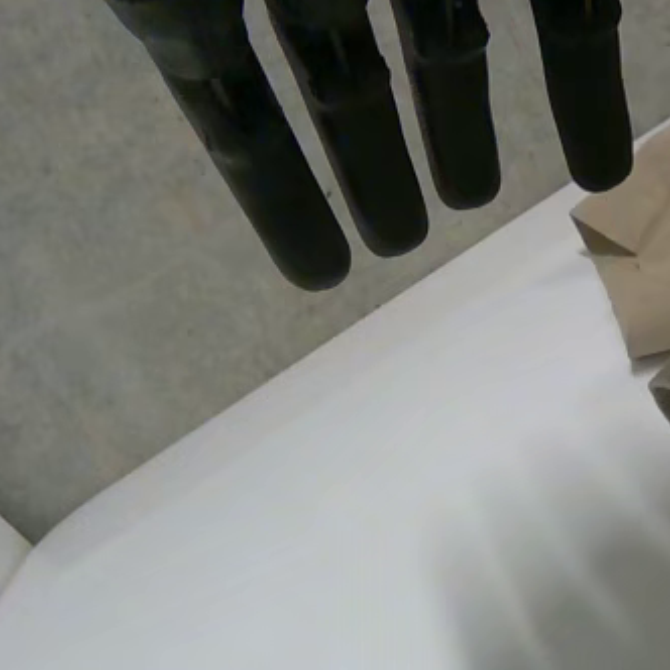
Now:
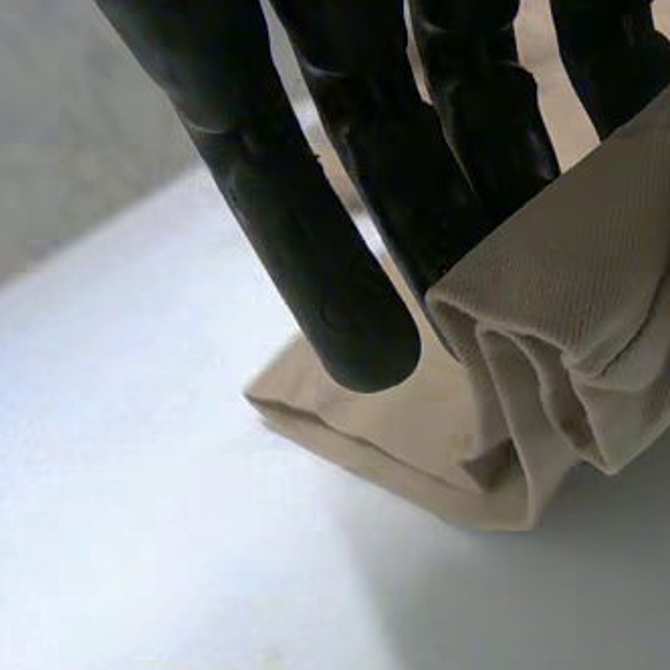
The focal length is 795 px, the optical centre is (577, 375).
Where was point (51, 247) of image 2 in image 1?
[277, 365]
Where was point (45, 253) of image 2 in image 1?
[272, 371]
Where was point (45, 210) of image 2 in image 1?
[275, 331]
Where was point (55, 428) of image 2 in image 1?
[275, 560]
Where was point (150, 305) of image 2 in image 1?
[366, 430]
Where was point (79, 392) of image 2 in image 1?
[299, 521]
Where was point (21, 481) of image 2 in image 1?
[241, 616]
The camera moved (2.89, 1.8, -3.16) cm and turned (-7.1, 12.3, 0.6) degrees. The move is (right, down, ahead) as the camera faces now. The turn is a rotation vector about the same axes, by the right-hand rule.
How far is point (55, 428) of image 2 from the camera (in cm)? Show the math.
In image 1: (275, 560)
Lens distortion: small
Without the rotation = (275, 560) rotated by (7.1, -12.3, -0.6) degrees = (70, 478)
Disparity in y = 478 - 428 = 50 px
Pixels from centre = 478 - 375 = 103 px
Depth = (focal length * move down - pixels from centre * move ahead) / disparity = (795 * 1.8 - 103 * (-3.16)) / 50 = (1431 - (-325.48)) / 50 = 1756.48 / 50 = 35.1 cm
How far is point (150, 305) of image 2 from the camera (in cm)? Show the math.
In image 1: (366, 430)
Lens distortion: small
Without the rotation = (366, 430) rotated by (7.1, -12.3, -0.6) degrees = (169, 335)
Disparity in y = 335 - 305 = 30 px
Pixels from centre = 335 - 375 = -40 px
Depth = (focal length * move down - pixels from centre * move ahead) / disparity = (795 * 1.8 - (-40) * (-3.16)) / 30 = (1431 - 126.4) / 30 = 1304.6 / 30 = 43.5 cm
